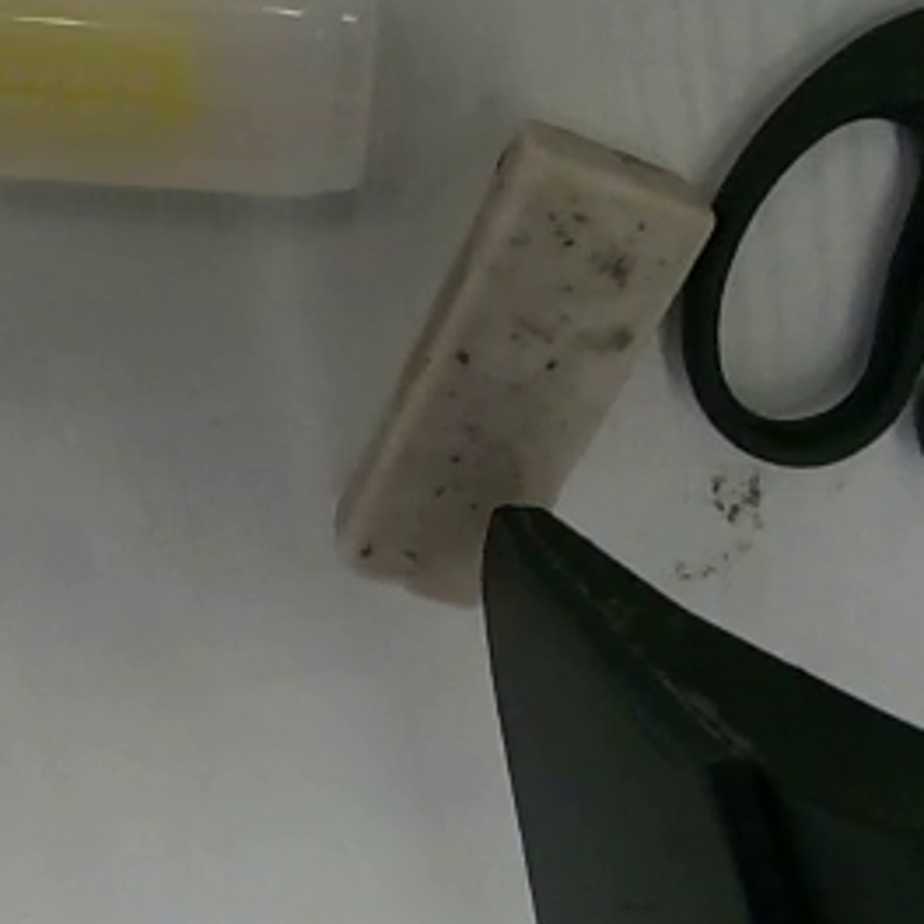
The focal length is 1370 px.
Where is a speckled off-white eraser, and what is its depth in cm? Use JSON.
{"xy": [589, 236], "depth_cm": 13.9}
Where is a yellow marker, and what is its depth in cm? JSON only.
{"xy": [145, 61], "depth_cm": 12.8}
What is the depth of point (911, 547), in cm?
16.5
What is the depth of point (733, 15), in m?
0.135
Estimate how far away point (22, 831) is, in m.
0.195
